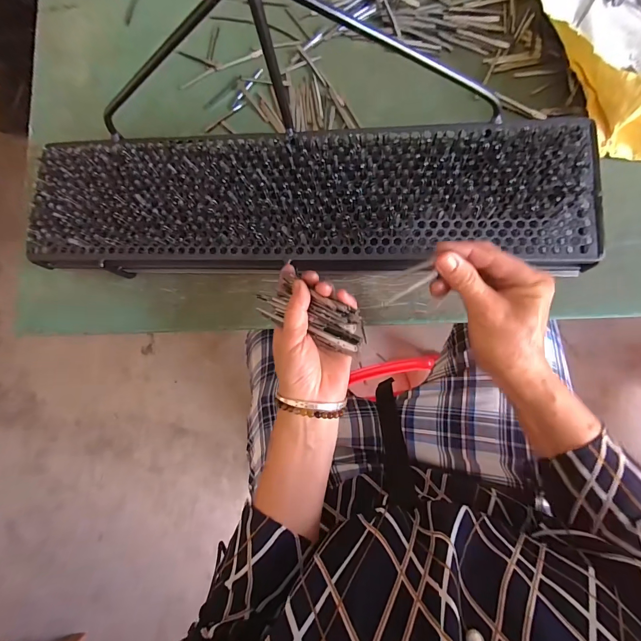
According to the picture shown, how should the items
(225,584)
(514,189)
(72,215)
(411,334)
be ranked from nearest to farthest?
1. (225,584)
2. (514,189)
3. (72,215)
4. (411,334)

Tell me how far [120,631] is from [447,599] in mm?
1392

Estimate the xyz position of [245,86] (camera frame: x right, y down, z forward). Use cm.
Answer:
(-10.1, -31.3, 46.3)

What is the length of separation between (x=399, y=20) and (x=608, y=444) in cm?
52.7

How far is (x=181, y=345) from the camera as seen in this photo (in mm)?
1047

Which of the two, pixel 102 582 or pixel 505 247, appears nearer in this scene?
pixel 505 247

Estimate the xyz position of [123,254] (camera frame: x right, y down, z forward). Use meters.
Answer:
(-0.220, -0.074, 0.389)

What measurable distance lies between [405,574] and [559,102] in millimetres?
523

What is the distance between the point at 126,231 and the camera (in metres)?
0.377

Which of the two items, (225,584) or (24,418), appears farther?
(24,418)

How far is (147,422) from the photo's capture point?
1062 millimetres

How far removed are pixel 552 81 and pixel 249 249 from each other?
415mm

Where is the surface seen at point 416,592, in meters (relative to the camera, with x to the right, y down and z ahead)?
(0.065, 0.185, 0.236)

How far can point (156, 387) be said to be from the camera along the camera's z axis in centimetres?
106.9

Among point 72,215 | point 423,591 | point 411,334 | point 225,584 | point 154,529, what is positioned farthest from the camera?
point 154,529

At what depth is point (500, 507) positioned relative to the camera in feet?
1.091

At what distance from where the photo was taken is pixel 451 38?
43.8cm

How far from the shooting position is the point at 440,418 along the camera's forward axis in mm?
428

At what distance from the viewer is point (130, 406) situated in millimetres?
1083

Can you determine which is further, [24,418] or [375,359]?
[24,418]

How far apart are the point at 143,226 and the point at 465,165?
1.117 ft

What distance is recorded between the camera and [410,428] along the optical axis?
1.417 feet

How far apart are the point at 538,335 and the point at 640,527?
15.5 centimetres
